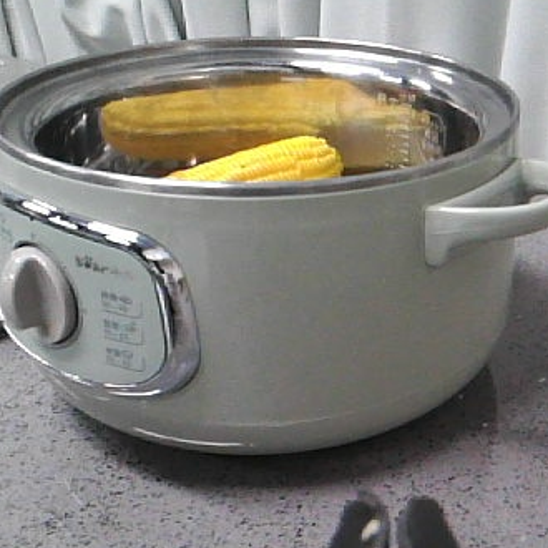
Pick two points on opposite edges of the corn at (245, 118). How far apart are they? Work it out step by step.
True size ~ 17.3 cm
Opposite edges: (101, 111), (433, 128)
Size in the image = sqrt((433 - 101)**2 + (128 - 111)**2) = 332 px
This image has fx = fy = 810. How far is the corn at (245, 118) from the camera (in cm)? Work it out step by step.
Depth = focal length * true size / size in the image = 810 * 17.3 / 332 = 42.2 cm
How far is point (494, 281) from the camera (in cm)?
35.3
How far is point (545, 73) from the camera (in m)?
0.638
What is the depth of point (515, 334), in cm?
45.7
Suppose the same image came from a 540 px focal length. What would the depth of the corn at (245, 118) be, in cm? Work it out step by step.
Depth = focal length * true size / size in the image = 540 * 17.3 / 332 = 28.1 cm
